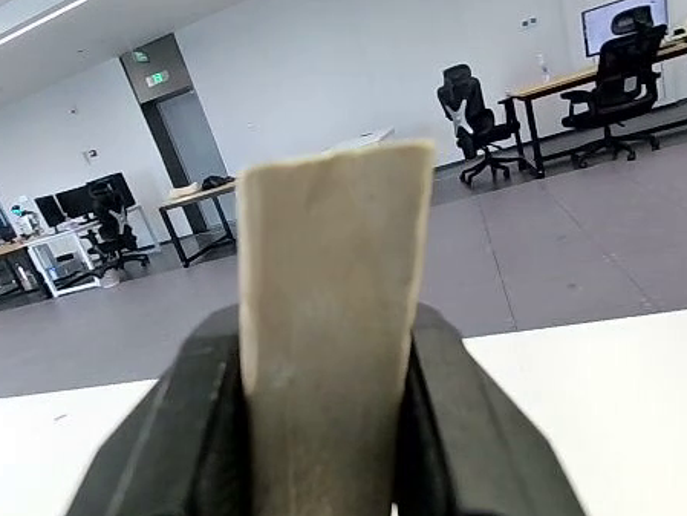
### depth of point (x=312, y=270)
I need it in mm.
62

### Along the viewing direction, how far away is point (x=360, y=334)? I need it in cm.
6.4

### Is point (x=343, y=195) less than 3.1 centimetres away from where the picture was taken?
no

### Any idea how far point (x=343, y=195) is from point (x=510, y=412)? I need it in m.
0.036

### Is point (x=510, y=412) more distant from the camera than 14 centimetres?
no

